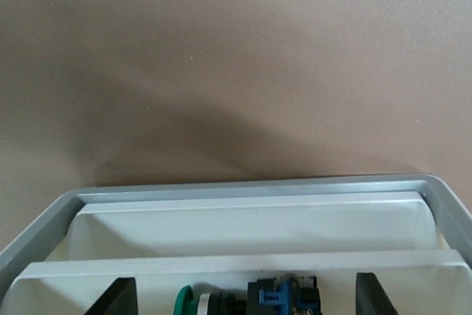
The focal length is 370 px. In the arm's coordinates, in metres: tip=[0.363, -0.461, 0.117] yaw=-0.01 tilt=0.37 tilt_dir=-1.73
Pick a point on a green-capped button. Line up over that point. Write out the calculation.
Green-capped button: pixel (247, 311)
Going straight down, the gripper lands at: (267, 154)
Error right in the image ≈ -0.003 m
Error up in the image ≈ -0.027 m
Image right, in the arm's axes = (cos(yaw), sin(yaw)) = (cos(-0.01), sin(-0.01)) = (1.000, -0.010)
Image up, in the arm's axes = (-sin(yaw), cos(yaw)) = (0.010, 1.000)
Move = error right * image right + error up * image up = -0.003 * (1.000, -0.010) + (-0.027) * (0.010, 1.000) = (-0.003, -0.027) m
Goal = tip + move = (0.363, -0.461) + (-0.003, -0.027) = (0.360, -0.488) m
Distance to move = sqrt((-0.003)^2 + (-0.027)^2) = 0.027 m
Lined up to begin with (within 0.02 m)? 0.027 >= 0.02, so no
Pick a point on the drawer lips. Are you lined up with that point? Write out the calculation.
Drawer lips: pixel (250, 259)
Going straight down, the gripper lands at: (267, 154)
Error right in the image ≈ -0.004 m
Error up in the image ≈ -0.022 m
Image right, in the arm's axes = (cos(yaw), sin(yaw)) = (cos(-0.01), sin(-0.01)) = (1.000, -0.010)
Image up, in the arm's axes = (-sin(yaw), cos(yaw)) = (0.010, 1.000)
Move = error right * image right + error up * image up = -0.004 * (1.000, -0.010) + (-0.022) * (0.010, 1.000) = (-0.004, -0.022) m
Goal = tip + move = (0.363, -0.461) + (-0.004, -0.022) = (0.359, -0.483) m
Distance to move = sqrt((-0.004)^2 + (-0.022)^2) = 0.022 m
Lined up (within 0.02 m)? 0.022 >= 0.02, so no
